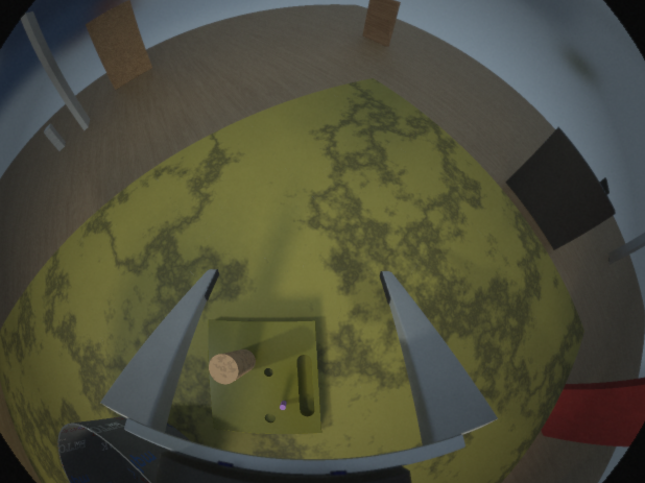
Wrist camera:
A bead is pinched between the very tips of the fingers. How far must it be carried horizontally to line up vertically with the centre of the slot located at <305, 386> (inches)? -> Approx. 3in
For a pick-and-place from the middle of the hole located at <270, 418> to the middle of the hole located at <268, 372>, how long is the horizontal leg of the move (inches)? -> Approx. 2in
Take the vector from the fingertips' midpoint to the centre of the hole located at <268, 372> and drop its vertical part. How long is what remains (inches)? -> Approx. 3in
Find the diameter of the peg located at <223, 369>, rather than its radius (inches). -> Approx. 1in
